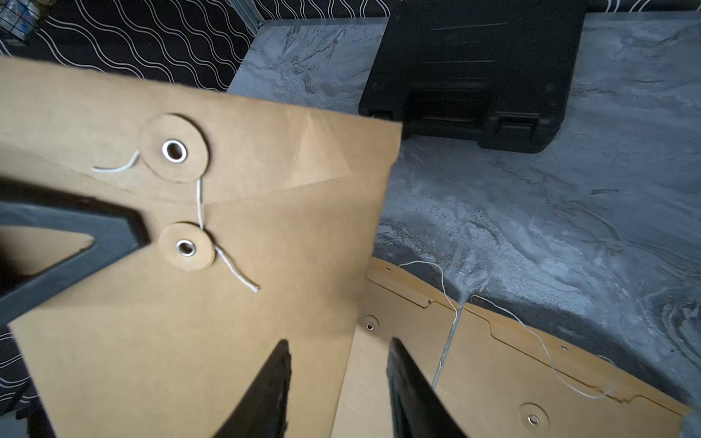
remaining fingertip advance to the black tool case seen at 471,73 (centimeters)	27.3
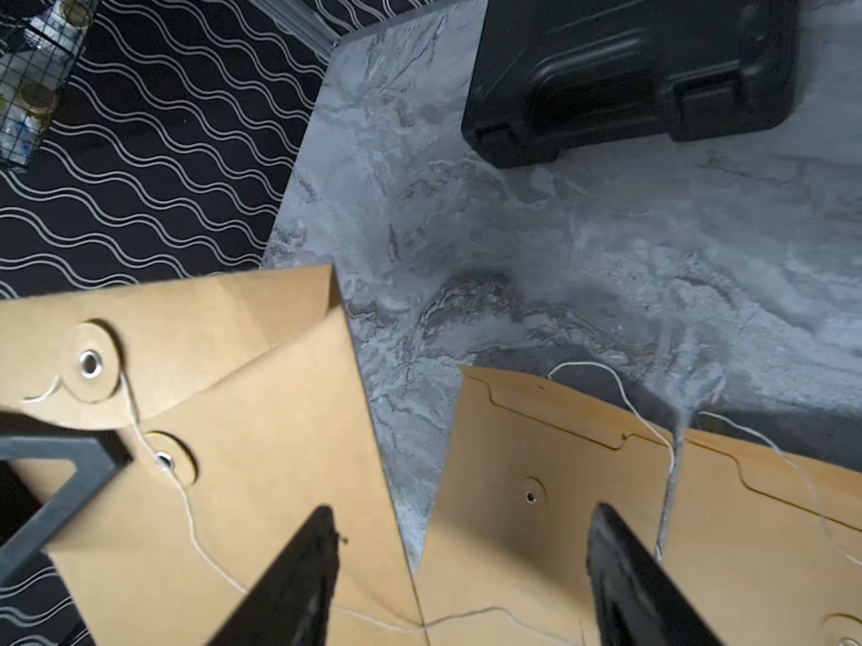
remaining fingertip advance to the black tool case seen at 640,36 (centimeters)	27.3
